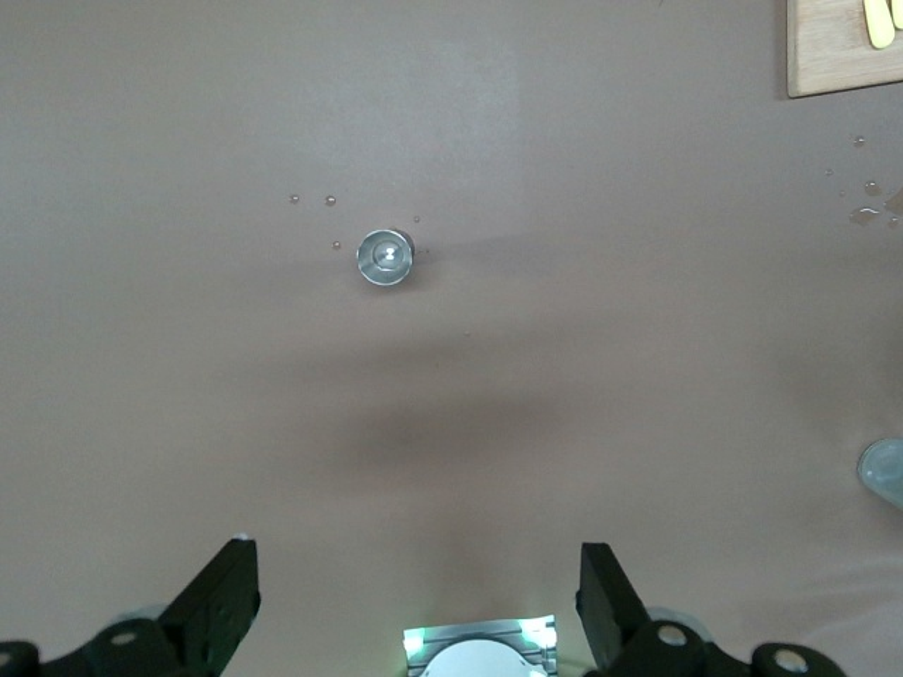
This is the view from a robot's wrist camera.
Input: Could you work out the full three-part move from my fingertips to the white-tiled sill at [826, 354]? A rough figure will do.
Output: I don't see any white-tiled sill in this image.
